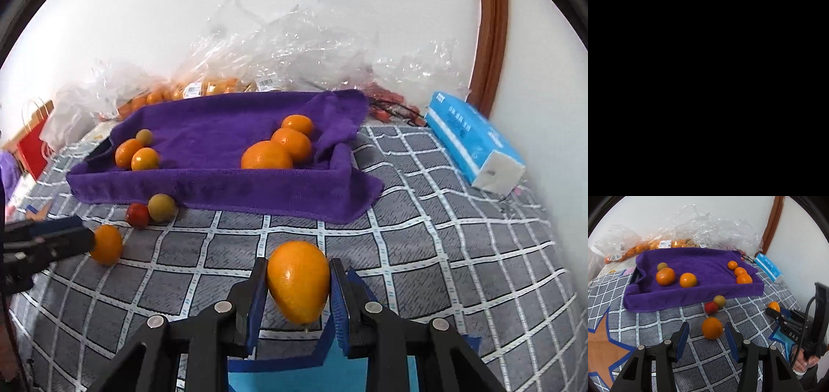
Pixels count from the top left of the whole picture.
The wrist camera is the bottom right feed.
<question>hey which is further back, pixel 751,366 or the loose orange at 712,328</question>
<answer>Probably the loose orange at 712,328.</answer>
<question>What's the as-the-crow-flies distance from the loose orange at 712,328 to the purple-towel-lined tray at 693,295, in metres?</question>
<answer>Just about 0.064 m.</answer>
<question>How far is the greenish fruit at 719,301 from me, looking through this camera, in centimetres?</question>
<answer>Looks like 17.3 cm.</answer>
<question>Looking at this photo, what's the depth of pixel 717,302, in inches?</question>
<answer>Around 6.8 in.</answer>
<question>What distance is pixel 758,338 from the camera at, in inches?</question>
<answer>Around 5.8 in.</answer>
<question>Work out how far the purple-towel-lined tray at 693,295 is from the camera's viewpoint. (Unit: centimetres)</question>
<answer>Approximately 15.6 cm.</answer>
